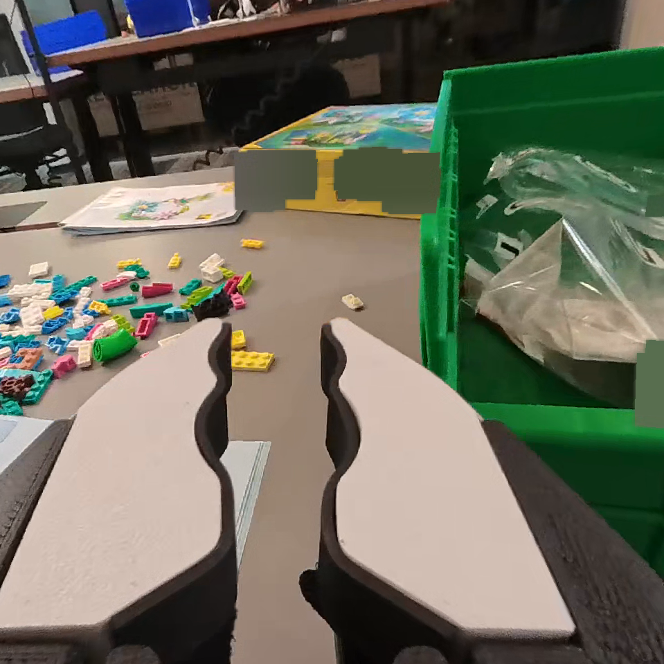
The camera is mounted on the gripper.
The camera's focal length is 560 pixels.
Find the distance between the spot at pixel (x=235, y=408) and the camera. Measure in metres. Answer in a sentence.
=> The distance between the lens and the spot at pixel (x=235, y=408) is 0.304 meters.
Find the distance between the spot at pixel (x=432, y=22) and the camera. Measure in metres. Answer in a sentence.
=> The distance between the lens and the spot at pixel (x=432, y=22) is 3.572 meters.
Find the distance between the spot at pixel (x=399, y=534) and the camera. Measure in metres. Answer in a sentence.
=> The distance between the lens and the spot at pixel (x=399, y=534) is 0.073 meters.
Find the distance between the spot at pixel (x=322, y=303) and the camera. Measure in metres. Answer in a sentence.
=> The distance between the lens and the spot at pixel (x=322, y=303) is 0.398 meters.
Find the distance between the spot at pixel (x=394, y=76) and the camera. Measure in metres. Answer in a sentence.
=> The distance between the lens and the spot at pixel (x=394, y=76) is 1.904 meters.
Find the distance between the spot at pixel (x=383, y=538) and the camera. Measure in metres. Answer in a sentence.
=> The distance between the lens and the spot at pixel (x=383, y=538) is 0.072 meters.
